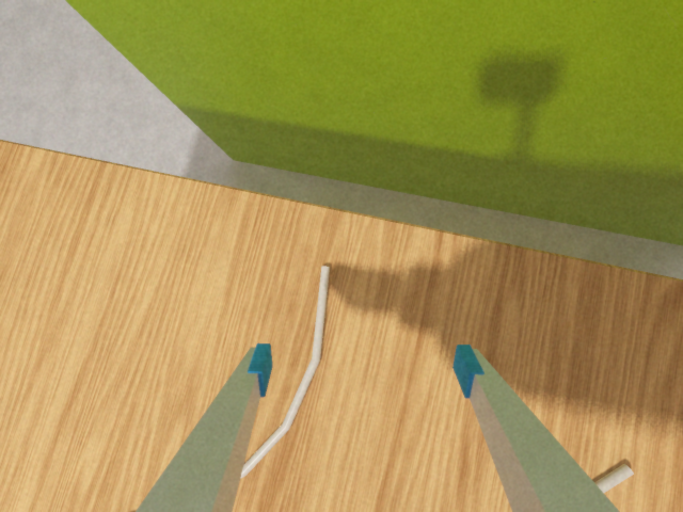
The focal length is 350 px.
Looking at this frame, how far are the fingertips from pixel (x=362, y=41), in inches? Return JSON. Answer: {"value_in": 17}
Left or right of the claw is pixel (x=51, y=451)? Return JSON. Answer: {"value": "left"}
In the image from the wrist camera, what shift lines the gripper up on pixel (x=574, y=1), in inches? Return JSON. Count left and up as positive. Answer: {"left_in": -8, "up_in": 7}
